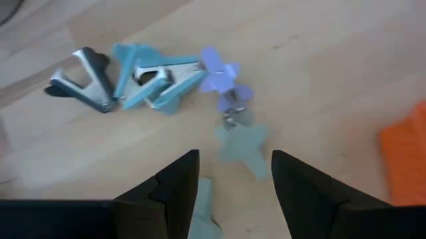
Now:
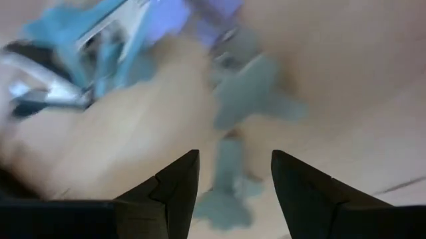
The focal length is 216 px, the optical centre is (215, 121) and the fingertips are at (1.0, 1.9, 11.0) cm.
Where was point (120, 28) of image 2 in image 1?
[173, 75]
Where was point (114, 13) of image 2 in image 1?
[174, 66]
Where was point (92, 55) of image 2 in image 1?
[141, 81]
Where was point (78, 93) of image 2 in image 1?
[106, 99]
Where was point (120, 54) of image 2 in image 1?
[165, 89]
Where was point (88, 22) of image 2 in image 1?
[156, 62]
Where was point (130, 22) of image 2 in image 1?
[181, 75]
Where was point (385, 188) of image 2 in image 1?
out of view
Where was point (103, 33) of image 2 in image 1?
[160, 72]
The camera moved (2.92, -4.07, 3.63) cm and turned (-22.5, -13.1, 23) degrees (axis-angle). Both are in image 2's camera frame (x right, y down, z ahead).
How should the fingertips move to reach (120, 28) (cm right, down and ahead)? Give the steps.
In image 1: (173, 75)
Lens distortion: small
With the camera's turn undone = (173, 75) rotated by (22.5, 13.1, -23) degrees = (184, -8)
Shift in x = 184 − 120 = 64 px
Pixels from centre = 184 − 215 = -31 px
Depth = (focal length × move right − pixels from centre × move ahead) ÷ shift = (216 × 2.92 − (-31) × 3.63) ÷ 64 = (630.72 − (-112.53)) ÷ 64 = 743.25 ÷ 64 = 11.6 cm
Right of the camera = (x − centre x) × depth ÷ focal length = (120 − 215) × 11.6 ÷ 216 = -5.1 cm
Down from the camera = (y − centre y) × depth ÷ focal length = (28 − 121) × 11.6 ÷ 216 = -5.0 cm
From the fingertips = (right, down, depth) − fingertips = (-5.1, -5.0, 11.6) − (1.0, 1.9, 11.0) = (-6.1, -6.9, 0.6) cm
Between the fingers? no
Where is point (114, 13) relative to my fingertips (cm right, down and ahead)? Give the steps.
In image 1: (174, 66)
Lens distortion: small
With the camera's turn undone = (174, 66) rotated by (22.5, 13.1, -23) degrees = (181, -19)
Shift in x = 181 − 114 = 67 px
Pixels from centre = 181 − 215 = -34 px
Depth = (focal length × move right − pixels from centre × move ahead) ÷ shift = (216 × 2.92 − (-34) × 3.63) ÷ 67 = (630.72 − (-123.42)) ÷ 67 = 754.14 ÷ 67 = 11.3 cm
Right of the camera = (x − centre x) × depth ÷ focal length = (114 − 215) × 11.3 ÷ 216 = -5.3 cm
Down from the camera = (y − centre y) × depth ÷ focal length = (13 − 121) × 11.3 ÷ 216 = -5.7 cm
From the fingertips = (right, down, depth) − fingertips = (-5.3, -5.7, 11.3) − (1.0, 1.9, 11.0) = (-6.3, -7.6, 0.3) cm
Between the fingers? no
